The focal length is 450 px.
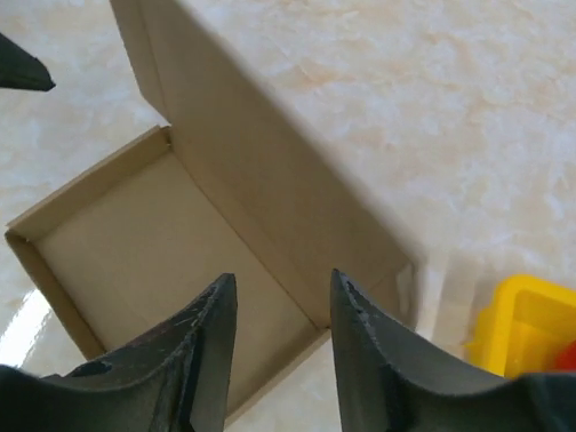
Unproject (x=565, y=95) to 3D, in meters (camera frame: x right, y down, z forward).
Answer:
(0.271, -0.118, 0.431)

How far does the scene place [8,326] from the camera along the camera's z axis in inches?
12.57

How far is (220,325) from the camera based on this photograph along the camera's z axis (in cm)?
10.8

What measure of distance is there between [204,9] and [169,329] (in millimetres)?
406

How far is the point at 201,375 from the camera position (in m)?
0.086

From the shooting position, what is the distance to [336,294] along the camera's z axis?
0.130m

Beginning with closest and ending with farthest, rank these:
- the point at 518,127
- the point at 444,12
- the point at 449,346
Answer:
the point at 449,346 → the point at 518,127 → the point at 444,12

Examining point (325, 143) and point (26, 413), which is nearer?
point (26, 413)

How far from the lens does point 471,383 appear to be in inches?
2.54

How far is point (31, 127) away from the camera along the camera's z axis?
1.226 ft

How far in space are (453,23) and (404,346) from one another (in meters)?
0.450

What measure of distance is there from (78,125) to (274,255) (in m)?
0.202

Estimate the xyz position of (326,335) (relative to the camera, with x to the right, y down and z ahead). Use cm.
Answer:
(2.9, 8.9, 33.3)

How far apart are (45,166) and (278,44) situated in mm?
232

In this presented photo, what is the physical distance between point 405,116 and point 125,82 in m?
0.252

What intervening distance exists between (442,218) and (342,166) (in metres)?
0.096

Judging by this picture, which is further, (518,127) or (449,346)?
(518,127)

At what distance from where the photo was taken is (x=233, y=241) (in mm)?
354

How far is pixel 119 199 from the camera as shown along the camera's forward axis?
358 millimetres

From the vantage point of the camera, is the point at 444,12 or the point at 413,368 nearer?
the point at 413,368

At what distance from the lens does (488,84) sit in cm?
42.8

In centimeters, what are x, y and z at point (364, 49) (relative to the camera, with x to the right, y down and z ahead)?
(7.3, -16.0, 43.0)

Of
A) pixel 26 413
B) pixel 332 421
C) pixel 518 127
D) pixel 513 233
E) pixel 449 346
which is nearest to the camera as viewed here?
pixel 26 413
